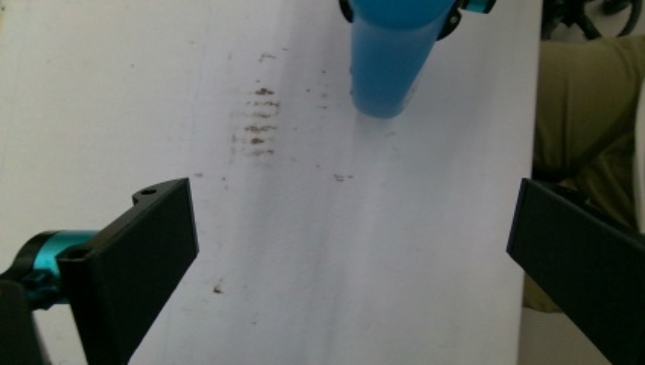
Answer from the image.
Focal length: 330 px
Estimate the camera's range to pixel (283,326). 28.2 centimeters
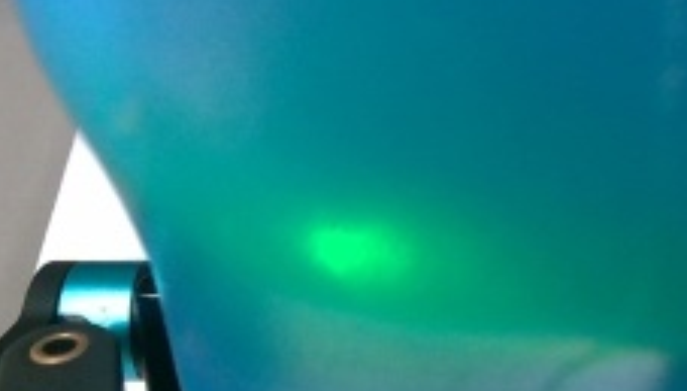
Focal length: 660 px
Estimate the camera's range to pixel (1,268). 103.9 centimeters
